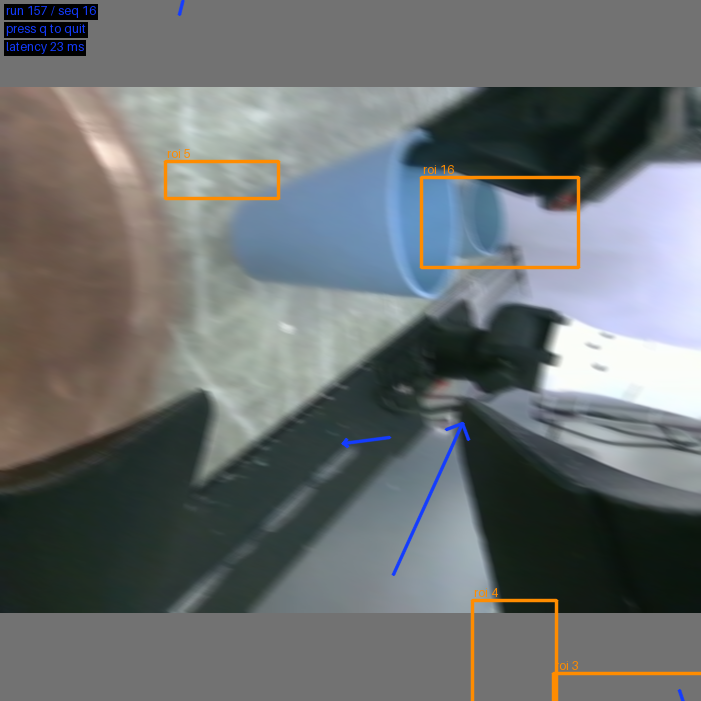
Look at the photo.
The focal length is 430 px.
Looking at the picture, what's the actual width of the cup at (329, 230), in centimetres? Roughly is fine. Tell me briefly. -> My estimate is 7 cm.
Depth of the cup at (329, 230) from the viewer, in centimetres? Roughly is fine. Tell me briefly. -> That's 23 cm.
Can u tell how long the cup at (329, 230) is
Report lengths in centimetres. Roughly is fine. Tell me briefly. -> Approximately 14 cm.
